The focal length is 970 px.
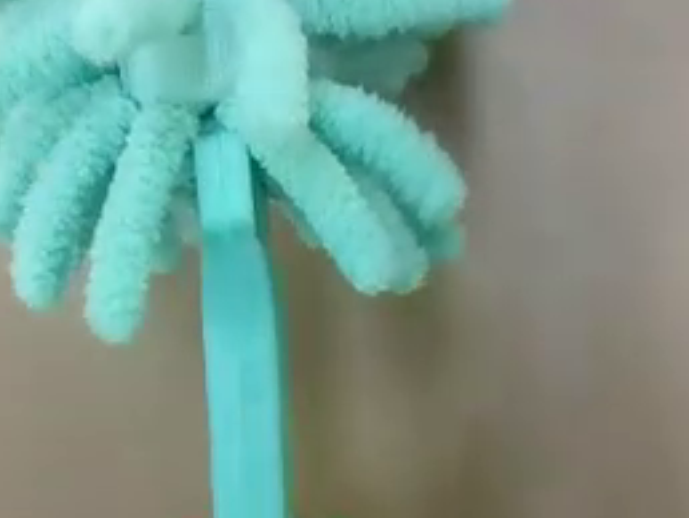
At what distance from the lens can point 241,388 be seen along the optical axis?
0.114 m

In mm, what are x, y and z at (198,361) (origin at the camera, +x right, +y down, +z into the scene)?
(-33, 23, 213)

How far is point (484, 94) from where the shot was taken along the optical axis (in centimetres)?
20.3

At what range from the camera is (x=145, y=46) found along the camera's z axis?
10.2 centimetres

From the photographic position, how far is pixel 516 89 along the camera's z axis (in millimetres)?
202

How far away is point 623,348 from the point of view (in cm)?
20.0

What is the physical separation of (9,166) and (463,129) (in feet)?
0.368

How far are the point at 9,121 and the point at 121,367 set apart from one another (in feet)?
0.360

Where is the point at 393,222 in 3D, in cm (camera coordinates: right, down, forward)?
(0.6, -0.4, 11.8)

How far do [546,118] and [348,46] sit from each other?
0.301ft

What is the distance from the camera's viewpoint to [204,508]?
0.702 feet

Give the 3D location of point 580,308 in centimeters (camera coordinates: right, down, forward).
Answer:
(5.0, 1.0, 20.1)

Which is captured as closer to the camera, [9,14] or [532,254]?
[9,14]

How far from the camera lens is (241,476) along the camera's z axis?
0.373 ft

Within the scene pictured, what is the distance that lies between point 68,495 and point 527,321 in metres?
0.115

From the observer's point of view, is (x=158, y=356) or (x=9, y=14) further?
(x=158, y=356)

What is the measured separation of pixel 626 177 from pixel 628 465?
6.2 cm

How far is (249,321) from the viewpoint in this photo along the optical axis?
0.374 ft

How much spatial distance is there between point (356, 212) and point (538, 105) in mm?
103

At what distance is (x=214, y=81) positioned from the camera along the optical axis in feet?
0.344
